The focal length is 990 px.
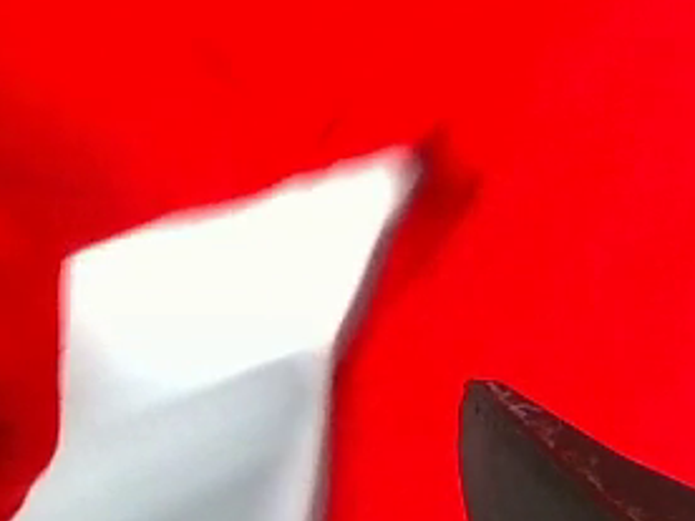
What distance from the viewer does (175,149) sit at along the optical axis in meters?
0.16

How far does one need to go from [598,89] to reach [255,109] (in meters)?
0.08

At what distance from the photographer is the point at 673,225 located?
8.95 inches

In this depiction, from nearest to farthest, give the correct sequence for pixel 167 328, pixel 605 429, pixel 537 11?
pixel 167 328 < pixel 537 11 < pixel 605 429

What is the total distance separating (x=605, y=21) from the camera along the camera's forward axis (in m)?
0.20

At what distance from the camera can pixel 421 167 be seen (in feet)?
0.61

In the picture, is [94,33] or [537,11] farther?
[537,11]

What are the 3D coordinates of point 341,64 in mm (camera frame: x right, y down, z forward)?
(-1, -33, 169)

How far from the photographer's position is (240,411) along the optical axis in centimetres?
18.2

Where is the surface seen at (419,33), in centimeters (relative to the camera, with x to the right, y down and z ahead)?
(1.2, -3.9, 17.7)

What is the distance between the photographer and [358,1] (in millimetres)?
170

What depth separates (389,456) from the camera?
0.650 ft

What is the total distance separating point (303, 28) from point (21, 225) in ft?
0.18

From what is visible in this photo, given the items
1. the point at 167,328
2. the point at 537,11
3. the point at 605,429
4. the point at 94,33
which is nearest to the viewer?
the point at 94,33

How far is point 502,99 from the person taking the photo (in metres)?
0.19

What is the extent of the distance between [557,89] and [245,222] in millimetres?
69

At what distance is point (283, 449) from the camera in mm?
189

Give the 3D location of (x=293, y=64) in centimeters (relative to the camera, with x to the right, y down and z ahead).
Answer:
(-0.9, -3.2, 16.4)

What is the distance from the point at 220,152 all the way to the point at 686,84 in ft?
0.36

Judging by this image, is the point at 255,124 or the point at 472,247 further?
the point at 472,247
